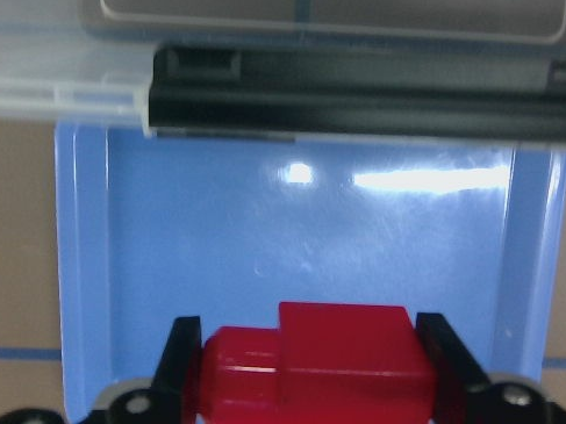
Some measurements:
1. What is the depth gap between the gripper fingertips and the tray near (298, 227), along the approach direction only?
Options: 8.6 inches | 18.2 inches
8.6 inches
2. For this frame, decide whether the end effector is aligned with the tray to within 0.4 inches.
Options: No | Yes
No
3. In this picture, how far from the camera is the block?
Options: 8.7 inches | 24.5 inches | 14.6 inches | 5.2 inches
5.2 inches
